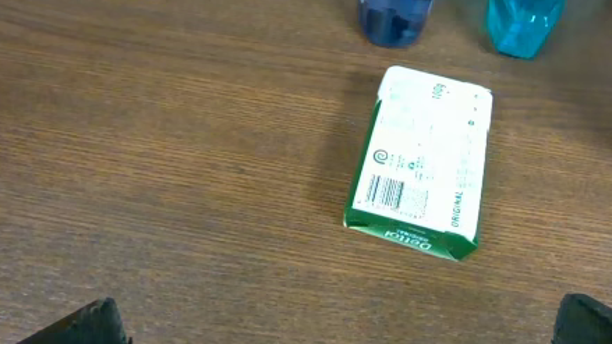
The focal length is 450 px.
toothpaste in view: no
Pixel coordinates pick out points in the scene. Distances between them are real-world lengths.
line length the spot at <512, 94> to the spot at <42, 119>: 25.5cm
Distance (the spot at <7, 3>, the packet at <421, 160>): 26.0cm
